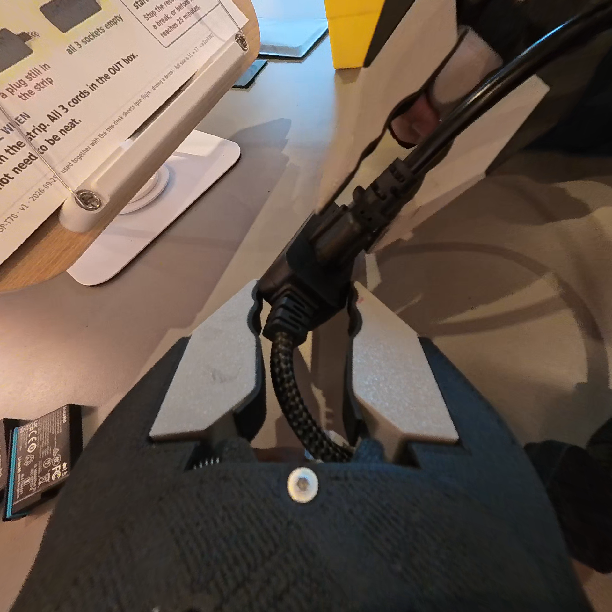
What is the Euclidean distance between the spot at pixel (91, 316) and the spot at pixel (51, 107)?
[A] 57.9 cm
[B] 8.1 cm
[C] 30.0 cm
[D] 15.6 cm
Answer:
D
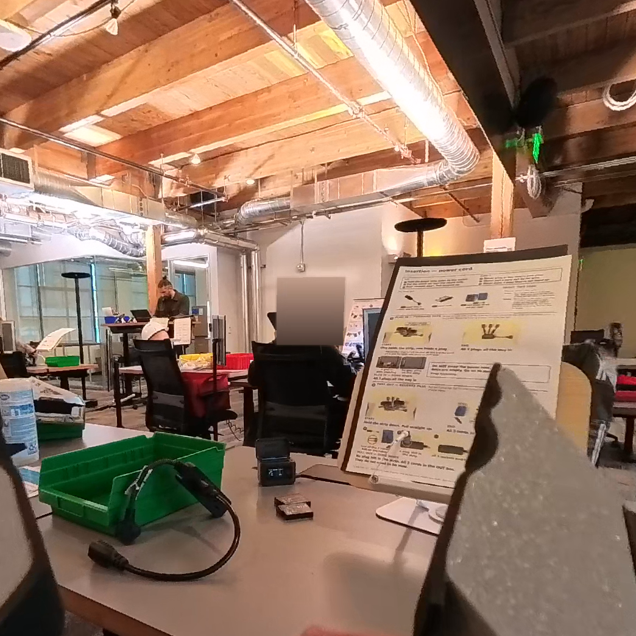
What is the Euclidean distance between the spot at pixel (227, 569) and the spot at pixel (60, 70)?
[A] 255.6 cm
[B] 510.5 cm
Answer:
B
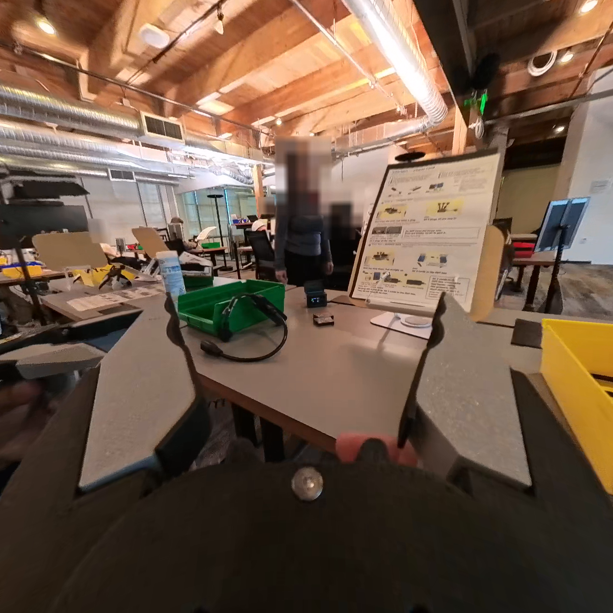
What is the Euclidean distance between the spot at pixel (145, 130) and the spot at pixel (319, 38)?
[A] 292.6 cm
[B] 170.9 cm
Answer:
A
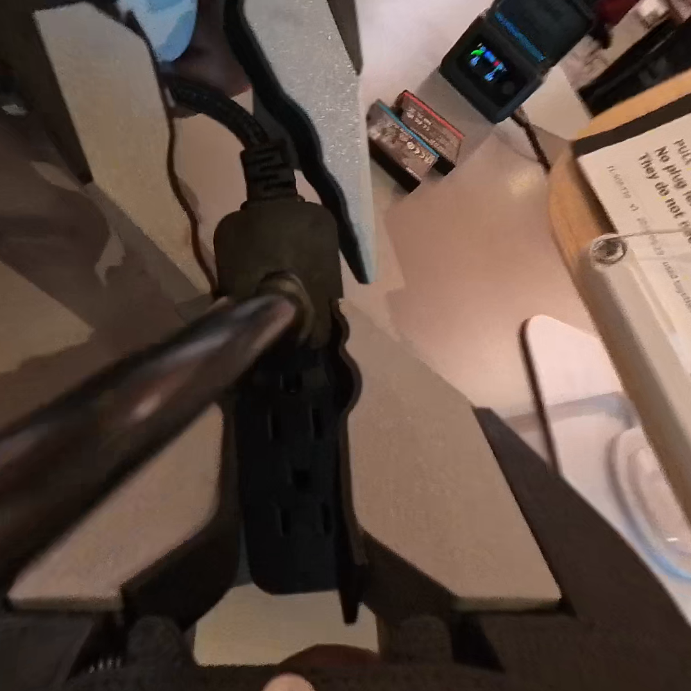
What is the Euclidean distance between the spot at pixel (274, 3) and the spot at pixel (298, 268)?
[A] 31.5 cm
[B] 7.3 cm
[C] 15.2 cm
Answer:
B
